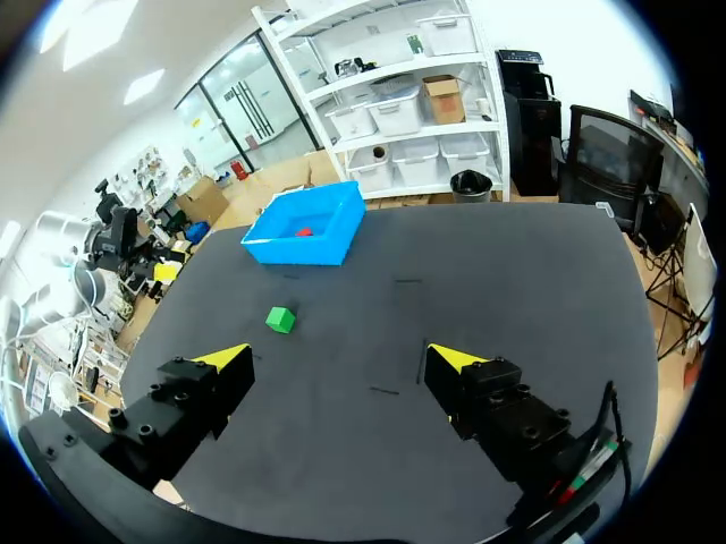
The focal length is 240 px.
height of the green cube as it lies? In this pose, the height of the green cube is 0.027 m.
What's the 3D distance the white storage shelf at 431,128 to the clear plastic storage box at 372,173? A string stretched from the white storage shelf at 431,128 to the clear plastic storage box at 372,173 would measure 0.526 m.
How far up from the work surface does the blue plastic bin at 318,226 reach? As it sits, the blue plastic bin at 318,226 is 0.070 m tall.
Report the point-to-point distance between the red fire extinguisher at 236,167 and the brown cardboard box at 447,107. The red fire extinguisher at 236,167 and the brown cardboard box at 447,107 are 3.749 m apart.
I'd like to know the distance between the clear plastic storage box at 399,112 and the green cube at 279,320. The 3D distance between the clear plastic storage box at 399,112 and the green cube at 279,320 comes to 1.219 m.
